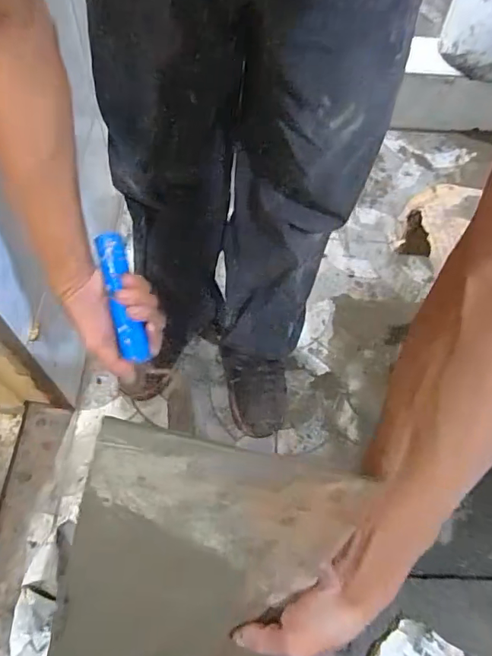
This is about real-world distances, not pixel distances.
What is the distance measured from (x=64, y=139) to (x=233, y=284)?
435 mm

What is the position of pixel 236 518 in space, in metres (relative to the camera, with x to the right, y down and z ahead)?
(-0.008, 0.140, 0.331)

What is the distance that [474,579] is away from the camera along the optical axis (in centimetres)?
83.1

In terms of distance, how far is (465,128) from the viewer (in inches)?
52.38

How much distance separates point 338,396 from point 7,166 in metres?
0.74

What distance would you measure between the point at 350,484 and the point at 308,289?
1.821 feet

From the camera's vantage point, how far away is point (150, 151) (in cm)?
58.5

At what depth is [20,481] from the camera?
0.79m

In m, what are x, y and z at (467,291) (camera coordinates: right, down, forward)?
(0.127, -0.020, 0.285)

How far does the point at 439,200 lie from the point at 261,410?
457mm

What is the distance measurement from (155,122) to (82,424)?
581 mm

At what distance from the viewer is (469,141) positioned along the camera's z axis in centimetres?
130.4

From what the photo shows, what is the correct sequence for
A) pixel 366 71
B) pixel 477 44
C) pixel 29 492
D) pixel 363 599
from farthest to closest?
pixel 477 44
pixel 29 492
pixel 366 71
pixel 363 599

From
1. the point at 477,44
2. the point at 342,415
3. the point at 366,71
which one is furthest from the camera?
the point at 477,44

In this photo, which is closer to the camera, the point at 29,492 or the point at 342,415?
the point at 29,492

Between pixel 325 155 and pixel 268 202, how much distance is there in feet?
0.42

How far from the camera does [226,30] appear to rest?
1.555ft

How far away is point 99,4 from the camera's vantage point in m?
0.48

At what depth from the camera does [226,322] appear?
2.751 feet

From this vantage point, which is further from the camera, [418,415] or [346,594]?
[346,594]

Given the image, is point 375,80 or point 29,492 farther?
point 29,492

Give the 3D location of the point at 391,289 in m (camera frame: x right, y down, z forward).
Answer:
(0.329, -0.086, 1.110)

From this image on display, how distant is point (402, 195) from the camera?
124.1 cm
